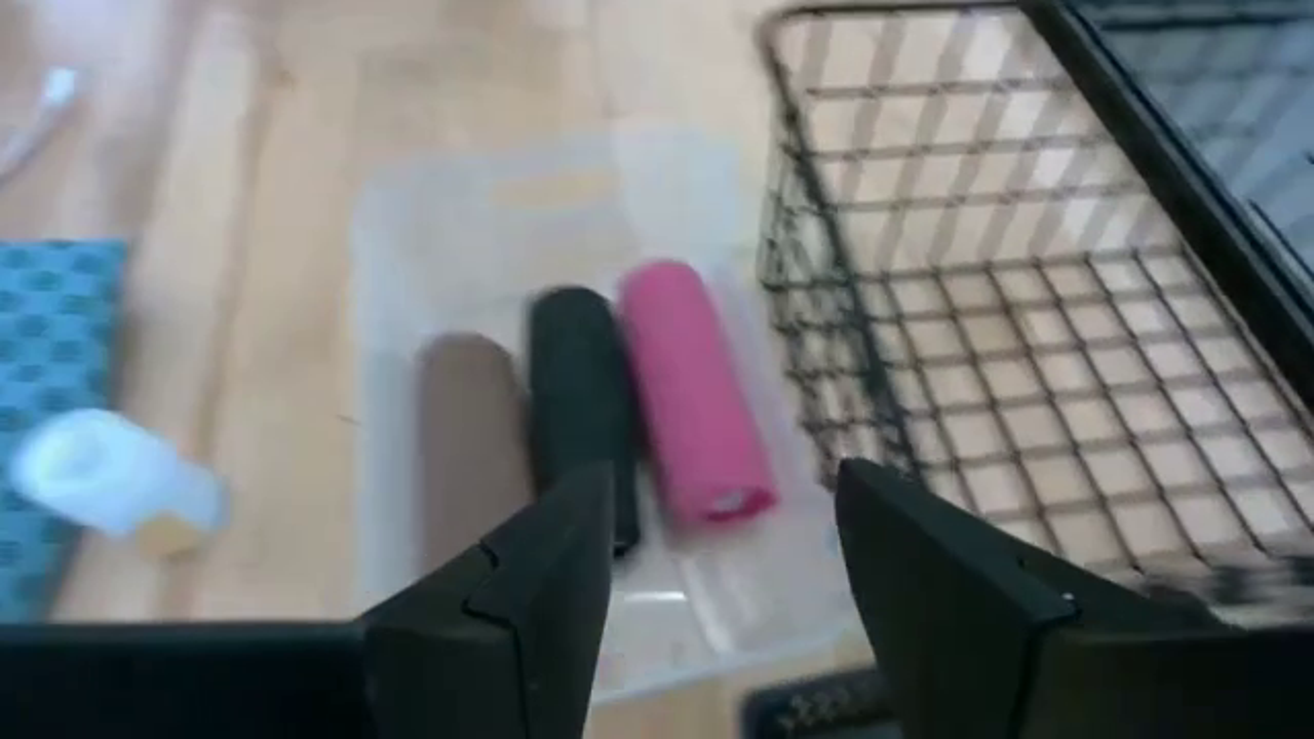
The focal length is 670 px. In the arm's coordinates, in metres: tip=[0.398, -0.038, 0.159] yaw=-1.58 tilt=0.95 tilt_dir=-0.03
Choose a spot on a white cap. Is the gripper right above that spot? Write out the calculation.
White cap: pixel (97, 471)
Where the gripper would land: (676, 666)
Gap right in the picture: about -0.188 m
Gap up in the picture: about 0.044 m
Picture right, in the arm's axes = (cos(yaw), sin(yaw)) = (cos(-1.58), sin(-1.58)) = (-0.009, -1.000)
Picture up, in the arm's axes = (-sin(yaw), cos(yaw)) = (1.000, -0.009)
Move = gap right * picture right + gap up * picture up = -0.188 * (-0.009, -1.000) + 0.044 * (1.000, -0.009) = (0.046, 0.188) m
Goal = tip + move = (0.398, -0.038) + (0.046, 0.188) = (0.444, 0.150) m
Distance to move = sqrt(0.046^2 + 0.188^2) = 0.194 m
Lined up (within 0.02 m)? 0.194 >= 0.02, so no
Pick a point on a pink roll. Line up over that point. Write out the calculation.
Pink roll: pixel (713, 473)
Where the gripper would land: (676, 666)
Gap right in the picture: about 0.011 m
Gap up in the picture: about 0.056 m
Picture right, in the arm's axes = (cos(yaw), sin(yaw)) = (cos(-1.58), sin(-1.58)) = (-0.009, -1.000)
Picture up, in the arm's axes = (-sin(yaw), cos(yaw)) = (1.000, -0.009)
Move = gap right * picture right + gap up * picture up = 0.011 * (-0.009, -1.000) + 0.056 * (1.000, -0.009) = (0.056, -0.012) m
Goal = tip + move = (0.398, -0.038) + (0.056, -0.012) = (0.454, -0.050) m
Distance to move = sqrt(0.056^2 + (-0.012)^2) = 0.057 m
Lined up to begin with (within 0.02 m)? 0.057 >= 0.02, so no
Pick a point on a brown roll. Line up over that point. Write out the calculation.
Brown roll: pixel (477, 483)
Where the gripper would land: (676, 666)
Gap right in the picture: about -0.069 m
Gap up in the picture: about 0.047 m
Picture right, in the arm's axes = (cos(yaw), sin(yaw)) = (cos(-1.58), sin(-1.58)) = (-0.009, -1.000)
Picture up, in the arm's axes = (-sin(yaw), cos(yaw)) = (1.000, -0.009)
Move = gap right * picture right + gap up * picture up = -0.069 * (-0.009, -1.000) + 0.047 * (1.000, -0.009) = (0.048, 0.069) m
Goal = tip + move = (0.398, -0.038) + (0.048, 0.069) = (0.446, 0.031) m
Distance to move = sqrt(0.048^2 + 0.069^2) = 0.084 m
Lined up to begin with (within 0.02 m)? 0.084 >= 0.02, so no
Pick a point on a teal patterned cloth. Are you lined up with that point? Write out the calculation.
Teal patterned cloth: pixel (62, 276)
Where the gripper would land: (676, 666)
Gap right in the picture: about -0.257 m
Gap up in the picture: about 0.139 m
Picture right, in the arm's axes = (cos(yaw), sin(yaw)) = (cos(-1.58), sin(-1.58)) = (-0.009, -1.000)
Picture up, in the arm's axes = (-sin(yaw), cos(yaw)) = (1.000, -0.009)
Move = gap right * picture right + gap up * picture up = -0.257 * (-0.009, -1.000) + 0.139 * (1.000, -0.009) = (0.141, 0.256) m
Goal = tip + move = (0.398, -0.038) + (0.141, 0.256) = (0.539, 0.218) m
Distance to move = sqrt(0.141^2 + 0.256^2) = 0.292 m
Lined up (within 0.02 m)? 0.292 >= 0.02, so no
